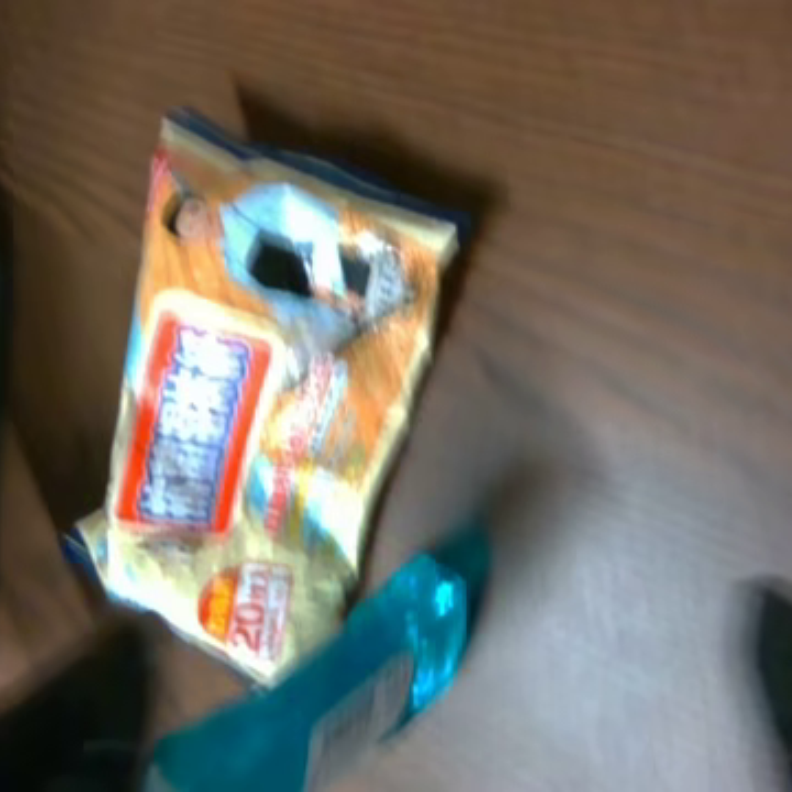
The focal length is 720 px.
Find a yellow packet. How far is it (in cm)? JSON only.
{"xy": [295, 256], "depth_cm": 24.5}
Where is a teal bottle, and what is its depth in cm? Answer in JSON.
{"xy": [287, 738], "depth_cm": 19.6}
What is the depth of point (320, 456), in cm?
27.1
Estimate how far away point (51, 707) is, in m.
0.068
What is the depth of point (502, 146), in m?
0.242
